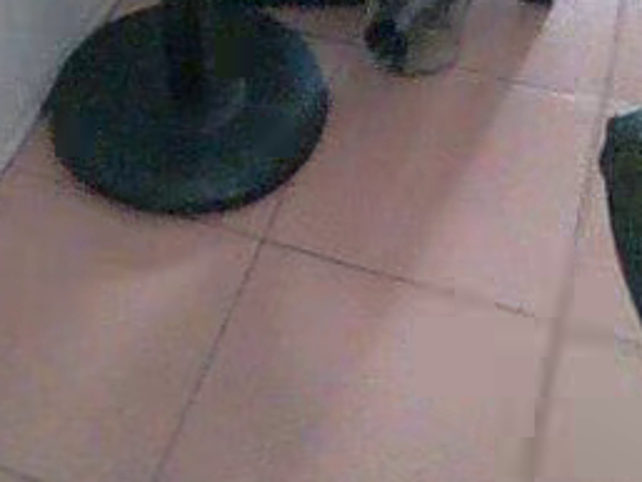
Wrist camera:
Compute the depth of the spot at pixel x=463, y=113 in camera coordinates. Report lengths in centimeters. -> It's 101.3 centimeters away.
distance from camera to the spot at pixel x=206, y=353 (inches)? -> Somewhere near 34.7 inches.
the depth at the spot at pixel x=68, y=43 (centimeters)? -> The camera is 100.5 centimeters from the spot at pixel x=68, y=43.
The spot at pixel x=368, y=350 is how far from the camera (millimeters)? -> About 884 millimeters from the camera.
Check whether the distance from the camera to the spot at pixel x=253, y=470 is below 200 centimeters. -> yes
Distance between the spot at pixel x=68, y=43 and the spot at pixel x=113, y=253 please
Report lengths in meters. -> About 0.235 meters, straight-line.
